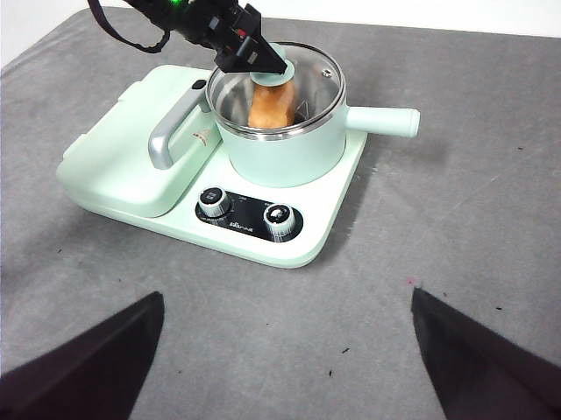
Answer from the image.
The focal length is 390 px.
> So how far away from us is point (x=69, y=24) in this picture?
96.1 cm
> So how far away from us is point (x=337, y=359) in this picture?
39.8 cm
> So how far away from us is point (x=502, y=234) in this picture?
46.0 cm
